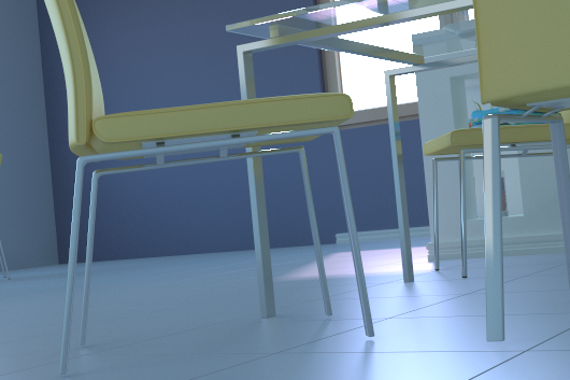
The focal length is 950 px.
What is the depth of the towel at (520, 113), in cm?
264.1
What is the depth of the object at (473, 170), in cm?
353.8
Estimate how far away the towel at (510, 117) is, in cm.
264.2
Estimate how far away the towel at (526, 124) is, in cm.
264.4
